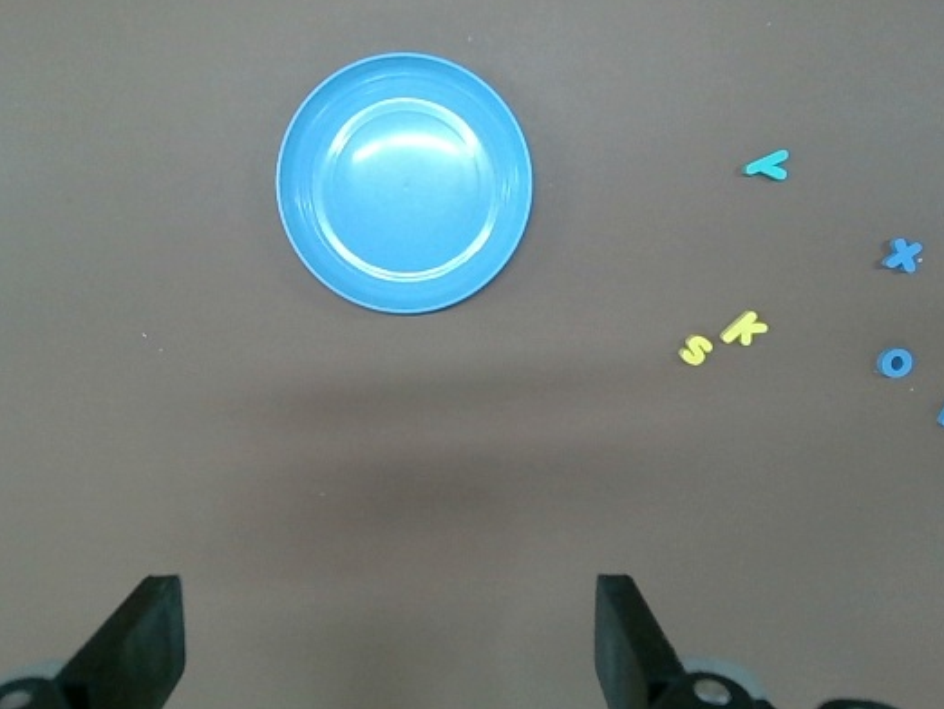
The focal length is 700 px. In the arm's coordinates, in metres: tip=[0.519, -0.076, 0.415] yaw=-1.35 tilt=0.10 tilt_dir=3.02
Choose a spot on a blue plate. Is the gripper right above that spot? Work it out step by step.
Blue plate: at (404, 160)
Where the gripper would land: (441, 307)
Error right in the image: about -0.027 m
Error up in the image: about 0.119 m
Image right, in the arm's axes = (cos(yaw), sin(yaw)) = (cos(-1.35), sin(-1.35)) = (0.219, -0.976)
Image up, in the arm's axes = (-sin(yaw), cos(yaw)) = (0.976, 0.219)
Move = error right * image right + error up * image up = -0.027 * (0.219, -0.976) + 0.119 * (0.976, 0.219) = (0.110, 0.052) m
New position = tip + move = (0.519, -0.076) + (0.110, 0.052) = (0.629, -0.024) m
Distance to move = sqrt(0.110^2 + 0.052^2) = 0.122 m
Lined up (within 0.02 m)? 0.122 >= 0.02, so no
